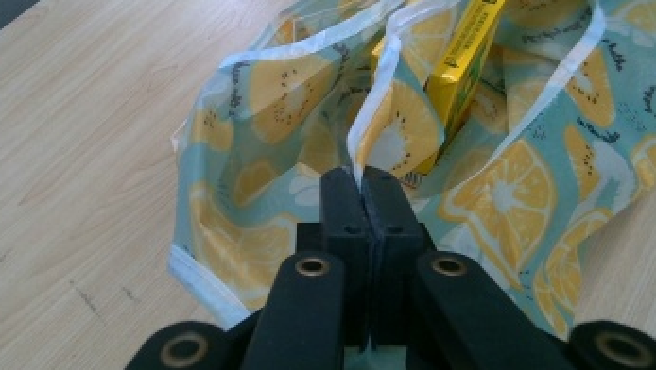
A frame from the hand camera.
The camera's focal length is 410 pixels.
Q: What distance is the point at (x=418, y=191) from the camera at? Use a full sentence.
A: Measured from the camera, the point at (x=418, y=191) is 24.7 cm away.
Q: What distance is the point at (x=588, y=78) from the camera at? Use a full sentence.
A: Measured from the camera, the point at (x=588, y=78) is 19.6 cm away.
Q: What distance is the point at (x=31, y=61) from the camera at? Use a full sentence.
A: Measured from the camera, the point at (x=31, y=61) is 35.4 cm away.
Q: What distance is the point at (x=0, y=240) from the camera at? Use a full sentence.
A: Measured from the camera, the point at (x=0, y=240) is 27.6 cm away.
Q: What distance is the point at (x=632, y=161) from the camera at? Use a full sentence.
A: Measured from the camera, the point at (x=632, y=161) is 20.1 cm away.
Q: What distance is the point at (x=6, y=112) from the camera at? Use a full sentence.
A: Measured from the camera, the point at (x=6, y=112) is 33.0 cm away.
